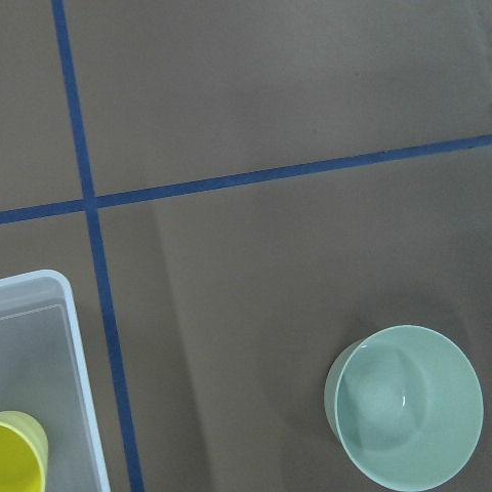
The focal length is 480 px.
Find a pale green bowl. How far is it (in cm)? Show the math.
Position in the image: (403, 395)
Opposite edges: (340, 441), (474, 375)
Span in pixels = √((474 - 340)² + (441 - 375)²) = 149 px
True span ≈ 11.7 cm
Distance from the camera = focal length × true span / span in pixels = 480 × 11.7 / 149 = 37.7 cm
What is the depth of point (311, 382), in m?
0.39
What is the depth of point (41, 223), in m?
0.38
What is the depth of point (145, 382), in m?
0.37
